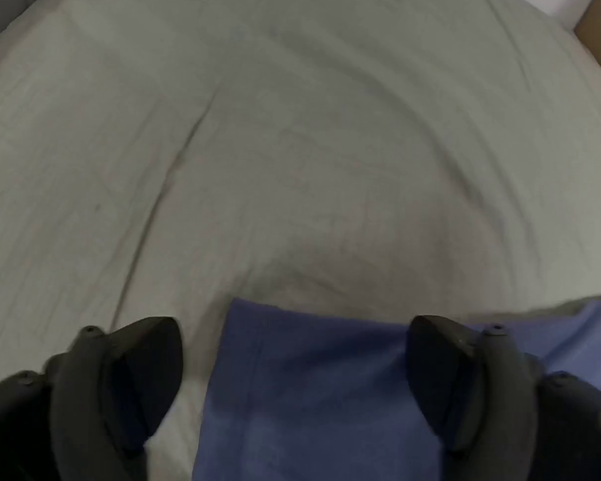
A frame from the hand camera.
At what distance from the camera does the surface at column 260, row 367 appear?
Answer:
Its depth is about 0.112 metres.
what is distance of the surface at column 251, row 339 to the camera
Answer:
It's about 0.115 metres away.
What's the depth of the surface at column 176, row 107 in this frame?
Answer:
0.154 metres, roughly.
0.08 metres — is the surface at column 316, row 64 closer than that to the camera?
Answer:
no
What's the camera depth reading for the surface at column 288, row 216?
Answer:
The depth is 0.137 metres.
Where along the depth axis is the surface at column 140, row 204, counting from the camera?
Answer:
0.131 metres or so.
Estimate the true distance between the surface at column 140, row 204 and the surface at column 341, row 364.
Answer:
Approximately 0.125 metres.
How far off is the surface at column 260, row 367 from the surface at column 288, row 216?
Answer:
Roughly 0.072 metres in a straight line.
